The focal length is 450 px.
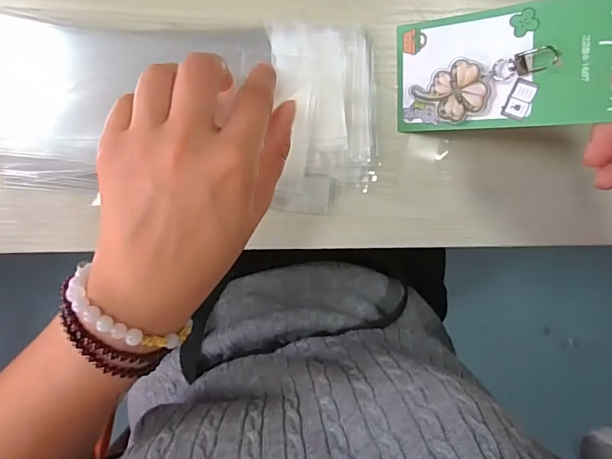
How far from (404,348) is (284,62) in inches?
9.21

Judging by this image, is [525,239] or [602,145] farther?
[525,239]

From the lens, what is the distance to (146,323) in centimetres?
21.7

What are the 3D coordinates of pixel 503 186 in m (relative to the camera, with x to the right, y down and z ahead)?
(0.132, -0.029, 0.292)

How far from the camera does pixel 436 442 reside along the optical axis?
0.220 m

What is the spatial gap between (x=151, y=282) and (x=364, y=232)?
0.134 metres

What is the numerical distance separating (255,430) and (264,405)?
0.082ft

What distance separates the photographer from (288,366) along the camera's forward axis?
0.298m

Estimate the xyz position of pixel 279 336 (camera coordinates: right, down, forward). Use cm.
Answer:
(-2.2, 8.8, 38.9)

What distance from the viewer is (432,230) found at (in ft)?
0.966

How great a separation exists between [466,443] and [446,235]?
126mm

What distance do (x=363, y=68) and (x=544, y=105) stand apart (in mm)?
103

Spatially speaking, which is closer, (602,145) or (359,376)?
(602,145)

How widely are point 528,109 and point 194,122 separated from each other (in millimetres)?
173

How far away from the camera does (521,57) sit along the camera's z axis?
8.86 inches

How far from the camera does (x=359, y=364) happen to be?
288 millimetres

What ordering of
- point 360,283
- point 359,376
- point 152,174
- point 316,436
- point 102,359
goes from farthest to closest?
point 360,283 > point 359,376 > point 316,436 > point 102,359 > point 152,174

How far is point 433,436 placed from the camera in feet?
0.731

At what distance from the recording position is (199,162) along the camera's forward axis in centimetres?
19.3

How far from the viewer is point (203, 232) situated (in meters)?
0.202

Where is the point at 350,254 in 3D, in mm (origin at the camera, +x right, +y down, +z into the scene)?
(45, 22, 445)

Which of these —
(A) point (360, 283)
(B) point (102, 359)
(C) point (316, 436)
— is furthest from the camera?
(A) point (360, 283)
